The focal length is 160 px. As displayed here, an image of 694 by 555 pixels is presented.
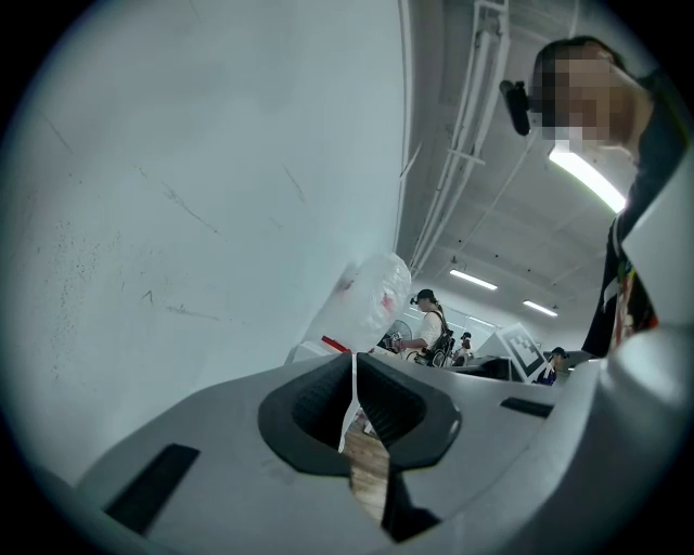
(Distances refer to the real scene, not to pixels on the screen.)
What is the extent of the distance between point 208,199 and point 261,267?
15.6 centimetres

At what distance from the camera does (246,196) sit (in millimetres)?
206

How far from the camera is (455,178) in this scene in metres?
1.381

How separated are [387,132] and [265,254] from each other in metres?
0.724

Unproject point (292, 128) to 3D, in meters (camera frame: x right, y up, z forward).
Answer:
(-0.096, 0.252, 0.212)

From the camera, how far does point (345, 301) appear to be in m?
0.652

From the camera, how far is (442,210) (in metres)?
1.874

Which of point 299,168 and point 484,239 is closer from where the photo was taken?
point 299,168

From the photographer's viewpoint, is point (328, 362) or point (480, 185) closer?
point (328, 362)

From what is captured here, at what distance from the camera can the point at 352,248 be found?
2.373ft

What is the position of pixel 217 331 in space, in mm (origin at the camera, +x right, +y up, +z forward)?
(-229, -94, 234)

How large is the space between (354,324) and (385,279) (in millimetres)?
227

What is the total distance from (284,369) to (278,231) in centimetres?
27.5

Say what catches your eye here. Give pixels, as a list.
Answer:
- container (351, 416)

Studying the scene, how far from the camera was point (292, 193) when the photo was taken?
0.287m

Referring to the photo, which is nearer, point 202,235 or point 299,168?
point 202,235

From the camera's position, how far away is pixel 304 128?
23.2 centimetres

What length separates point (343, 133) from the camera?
0.333 meters
